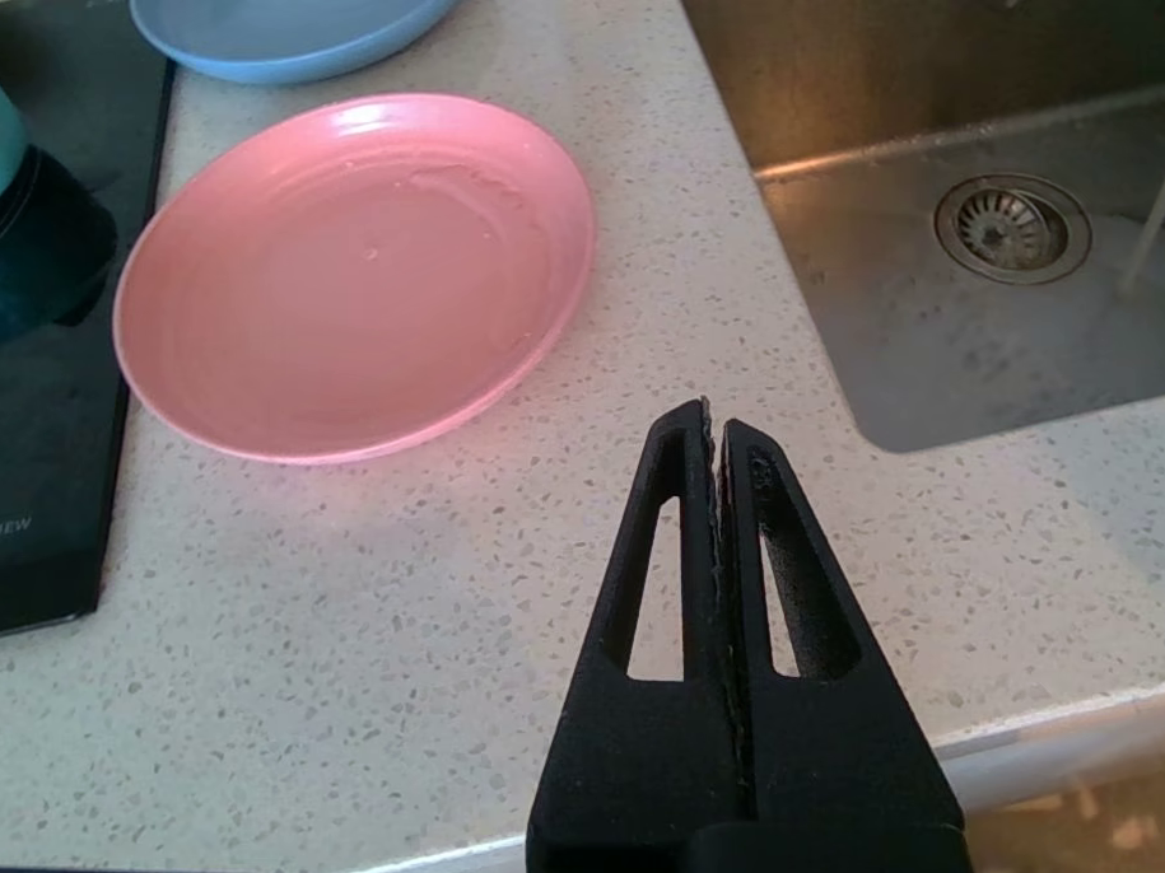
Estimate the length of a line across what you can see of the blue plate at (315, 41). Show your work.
Physical size: about 13.4 cm
Opposite edges: (149, 41), (413, 41)
Apparent size = 413 - 149 = 264 px
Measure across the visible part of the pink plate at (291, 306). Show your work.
Physical size: about 19.8 cm
Opposite edges: (127, 375), (585, 185)
Apparent size = sqrt((585 - 127)^2 + (375 - 185)^2) = 496 px
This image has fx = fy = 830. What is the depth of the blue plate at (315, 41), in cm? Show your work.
Depth = focal length * physical size / apparent size = 830 * 13.4 / 264 = 42.1 cm
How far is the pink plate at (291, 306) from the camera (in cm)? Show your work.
Depth = focal length * physical size / apparent size = 830 * 19.8 / 496 = 33.1 cm
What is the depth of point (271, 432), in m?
0.315
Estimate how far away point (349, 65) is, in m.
0.427
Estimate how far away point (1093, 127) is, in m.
0.669
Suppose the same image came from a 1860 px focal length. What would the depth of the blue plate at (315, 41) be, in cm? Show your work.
Depth = focal length * physical size / apparent size = 1860 * 13.4 / 264 = 94.4 cm
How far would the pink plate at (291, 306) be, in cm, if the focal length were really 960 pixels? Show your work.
Depth = focal length * physical size / apparent size = 960 * 19.8 / 496 = 38.3 cm
